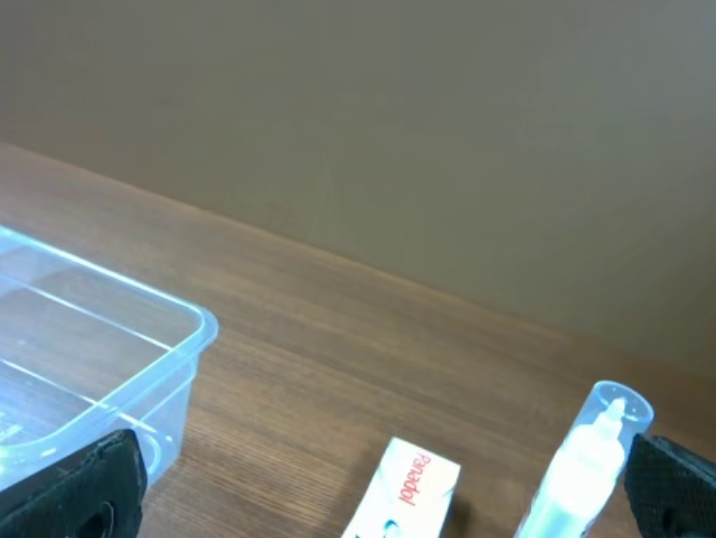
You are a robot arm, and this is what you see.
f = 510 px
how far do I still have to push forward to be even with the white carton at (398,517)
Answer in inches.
Roughly 5.1 inches
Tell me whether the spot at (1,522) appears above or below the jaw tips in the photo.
Below
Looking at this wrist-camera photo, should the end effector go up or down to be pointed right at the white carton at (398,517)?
Down
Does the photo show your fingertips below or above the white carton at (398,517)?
Above
